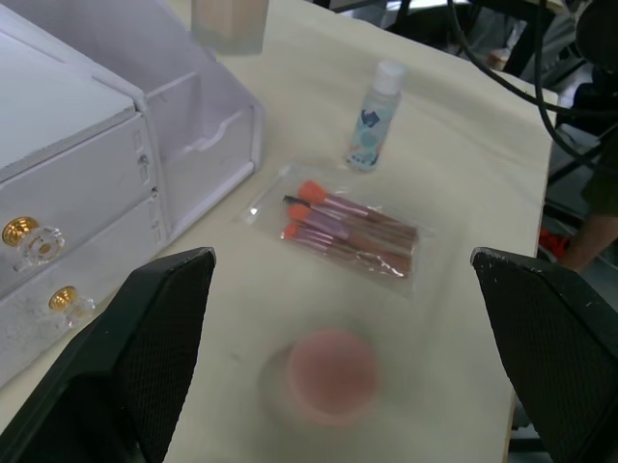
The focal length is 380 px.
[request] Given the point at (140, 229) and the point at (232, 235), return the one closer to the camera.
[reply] point at (140, 229)
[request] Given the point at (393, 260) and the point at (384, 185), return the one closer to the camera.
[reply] point at (393, 260)
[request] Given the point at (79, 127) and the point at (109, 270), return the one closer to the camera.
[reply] point at (79, 127)
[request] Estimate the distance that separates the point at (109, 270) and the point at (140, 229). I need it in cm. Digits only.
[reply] 2.9
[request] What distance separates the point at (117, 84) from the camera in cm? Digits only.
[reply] 19.7
